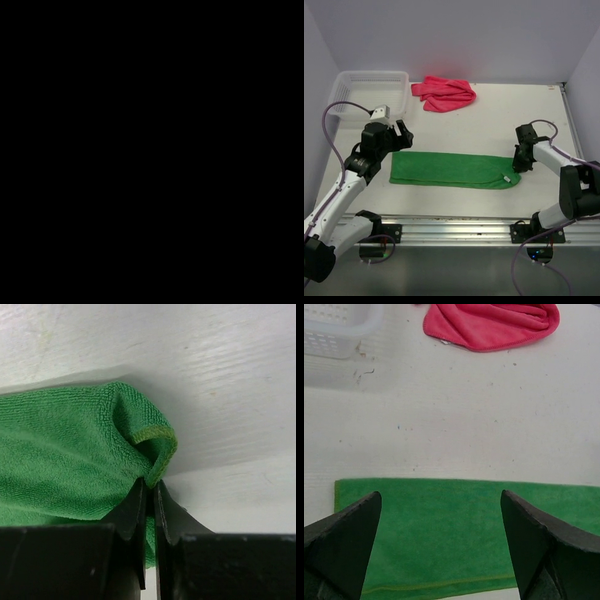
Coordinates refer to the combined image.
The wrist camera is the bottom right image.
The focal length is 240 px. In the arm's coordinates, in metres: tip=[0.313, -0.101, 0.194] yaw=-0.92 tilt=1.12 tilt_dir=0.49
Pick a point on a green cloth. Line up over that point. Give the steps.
Green cloth: pixel (438, 532)
Going straight down, the gripper lands at: (403, 504)
Offset right in the image ≈ 0.048 m
Offset up in the image ≈ -0.035 m
Image right, in the arm's axes = (cos(yaw), sin(yaw)) = (cos(-0.92), sin(-0.92)) = (0.606, -0.796)
Image up, in the arm's axes = (-sin(yaw), cos(yaw)) = (0.796, 0.606)
Move = offset right × image right + offset up × image up = 0.048 × (0.606, -0.796) + (-0.035) × (0.796, 0.606) = (0.001, -0.059) m
Goal = tip + move = (0.313, -0.101) + (0.001, -0.059) = (0.314, -0.160) m
Length of the move = √(0.001² + (-0.059)²) = 0.059 m
Lined up already (within 0.02 m)? 0.059 ≥ 0.02, so no
